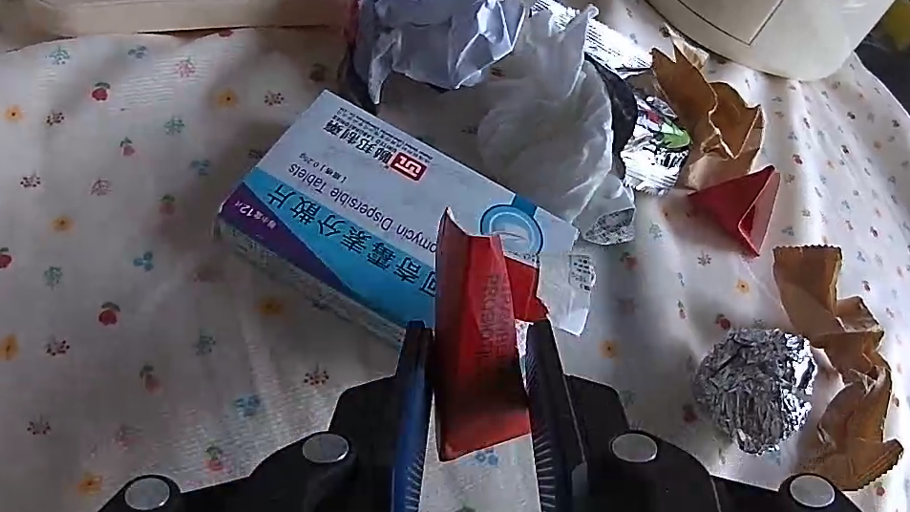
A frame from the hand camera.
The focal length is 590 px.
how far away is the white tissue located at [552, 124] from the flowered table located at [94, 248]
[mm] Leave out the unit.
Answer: 168
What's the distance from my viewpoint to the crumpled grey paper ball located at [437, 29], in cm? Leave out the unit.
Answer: 20.5
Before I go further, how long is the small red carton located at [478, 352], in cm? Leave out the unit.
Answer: 4.3
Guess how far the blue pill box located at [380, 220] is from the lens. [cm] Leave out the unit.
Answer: 18.1
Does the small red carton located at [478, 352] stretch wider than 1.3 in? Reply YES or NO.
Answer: NO.
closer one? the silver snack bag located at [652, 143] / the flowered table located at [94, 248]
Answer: flowered table
